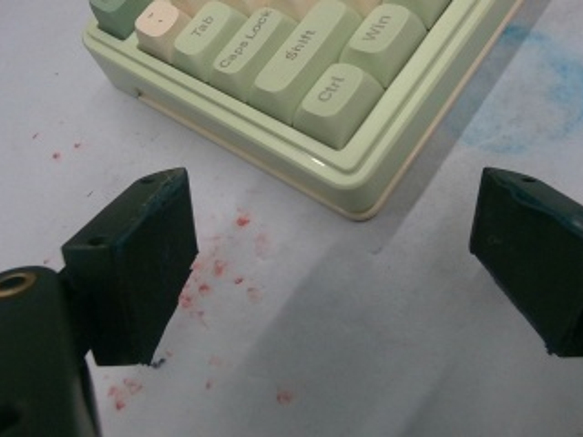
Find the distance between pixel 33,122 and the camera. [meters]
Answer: 0.207 m
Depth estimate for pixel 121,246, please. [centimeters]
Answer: 7.3 cm
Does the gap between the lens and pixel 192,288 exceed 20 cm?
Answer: no
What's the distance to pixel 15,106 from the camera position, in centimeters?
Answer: 21.9 cm
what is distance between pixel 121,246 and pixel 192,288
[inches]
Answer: 2.6 in
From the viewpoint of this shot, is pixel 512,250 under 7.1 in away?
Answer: yes
